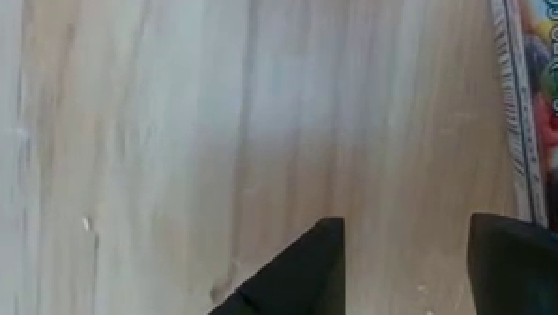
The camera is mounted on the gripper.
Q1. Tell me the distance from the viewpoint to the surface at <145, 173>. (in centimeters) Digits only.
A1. 14

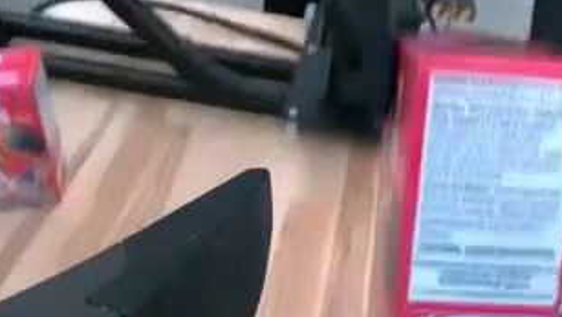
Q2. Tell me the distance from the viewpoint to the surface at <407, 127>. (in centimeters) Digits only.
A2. 14

